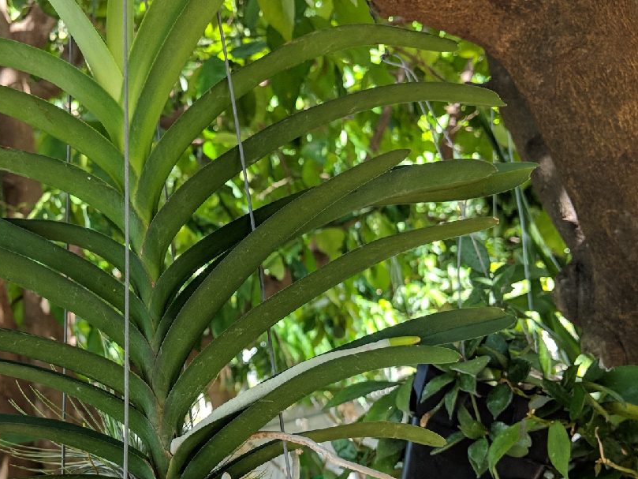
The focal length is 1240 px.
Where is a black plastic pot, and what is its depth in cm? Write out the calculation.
Position in the image: (456, 459)
Edge pixels: (404, 457), (544, 436)
Size in pixels = √((544 − 404)² + (457 − 436)²) = 142 px
Real size ≈ 15.3 cm
Depth = focal length × real size / size in pixels = 1240 × 15.3 / 142 = 133.6 cm
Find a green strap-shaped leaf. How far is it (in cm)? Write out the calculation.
Position in the image: (282, 137)
Edge pixels: (147, 234), (489, 91)
Size in pixels = √((489 − 147)² + (234 − 91)²) = 371 px
Real size ≈ 32.7 cm
Depth = focal length × real size / size in pixels = 1240 × 32.7 / 371 = 109.3 cm
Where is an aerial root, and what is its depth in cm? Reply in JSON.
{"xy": [352, 468], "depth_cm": 98.2}
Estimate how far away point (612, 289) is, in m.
1.554
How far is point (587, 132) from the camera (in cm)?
145.3
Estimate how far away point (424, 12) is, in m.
1.423
